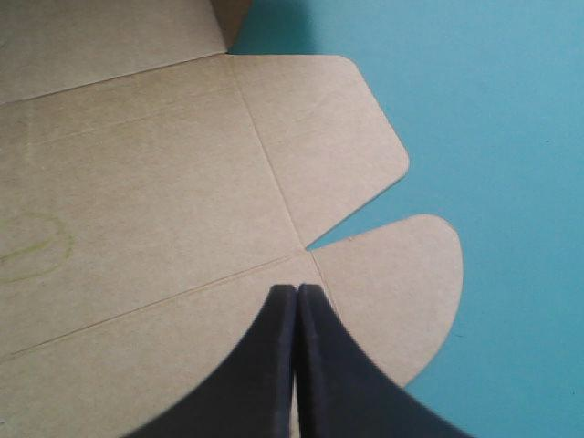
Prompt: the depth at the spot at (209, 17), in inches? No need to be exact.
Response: 15 in

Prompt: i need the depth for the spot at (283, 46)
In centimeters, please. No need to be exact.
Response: 37 cm

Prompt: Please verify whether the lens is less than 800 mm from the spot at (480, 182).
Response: Yes

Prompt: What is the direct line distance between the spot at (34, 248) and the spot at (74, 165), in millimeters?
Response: 61 mm

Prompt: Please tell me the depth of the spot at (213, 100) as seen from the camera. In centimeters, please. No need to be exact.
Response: 34 cm

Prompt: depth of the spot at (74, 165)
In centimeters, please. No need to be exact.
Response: 31 cm

